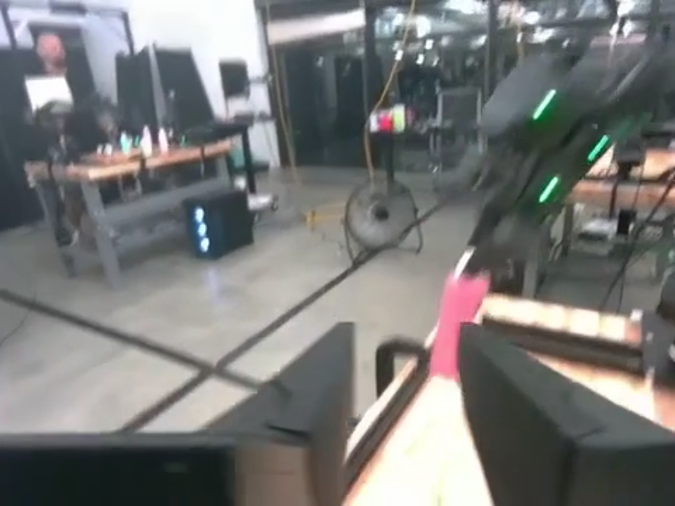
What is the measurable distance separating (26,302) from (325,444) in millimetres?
3872

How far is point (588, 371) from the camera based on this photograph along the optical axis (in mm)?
687

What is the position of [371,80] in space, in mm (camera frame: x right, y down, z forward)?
(383, -1876, 4952)

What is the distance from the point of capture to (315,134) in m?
5.440

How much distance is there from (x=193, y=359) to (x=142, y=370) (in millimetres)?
246

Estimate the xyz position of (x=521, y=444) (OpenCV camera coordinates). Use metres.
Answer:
(0.030, 0.032, 0.072)

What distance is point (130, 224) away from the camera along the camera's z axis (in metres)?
3.638

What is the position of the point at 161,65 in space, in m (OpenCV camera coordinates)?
(-1.444, -1.547, 3.863)

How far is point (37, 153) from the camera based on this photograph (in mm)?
3914

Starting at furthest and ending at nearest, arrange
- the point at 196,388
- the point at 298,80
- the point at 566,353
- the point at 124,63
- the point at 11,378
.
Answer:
the point at 298,80
the point at 124,63
the point at 11,378
the point at 196,388
the point at 566,353

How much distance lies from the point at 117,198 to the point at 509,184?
3536 mm

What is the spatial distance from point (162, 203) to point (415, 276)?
200.9cm

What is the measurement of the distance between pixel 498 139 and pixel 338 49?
16.562ft

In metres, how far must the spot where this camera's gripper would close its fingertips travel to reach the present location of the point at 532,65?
0.391

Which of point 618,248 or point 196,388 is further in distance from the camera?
point 618,248

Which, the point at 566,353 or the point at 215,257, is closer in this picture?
the point at 566,353

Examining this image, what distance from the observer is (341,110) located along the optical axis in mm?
5219

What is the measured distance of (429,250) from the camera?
355.3 centimetres

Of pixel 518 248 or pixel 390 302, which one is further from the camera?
pixel 390 302

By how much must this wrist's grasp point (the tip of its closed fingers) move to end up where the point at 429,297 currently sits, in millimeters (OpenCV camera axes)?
(564, 258, 2721)

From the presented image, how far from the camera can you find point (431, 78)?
4704 mm

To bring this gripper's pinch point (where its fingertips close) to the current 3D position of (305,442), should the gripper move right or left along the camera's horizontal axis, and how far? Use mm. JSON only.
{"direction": "left", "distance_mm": 23}

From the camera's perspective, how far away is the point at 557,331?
2.558ft

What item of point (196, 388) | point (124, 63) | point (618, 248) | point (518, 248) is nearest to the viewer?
point (518, 248)

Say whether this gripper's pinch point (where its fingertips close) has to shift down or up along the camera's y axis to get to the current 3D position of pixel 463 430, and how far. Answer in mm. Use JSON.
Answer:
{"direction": "down", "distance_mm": 221}

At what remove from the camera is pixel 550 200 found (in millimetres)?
445

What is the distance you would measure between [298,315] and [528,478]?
107.73 inches
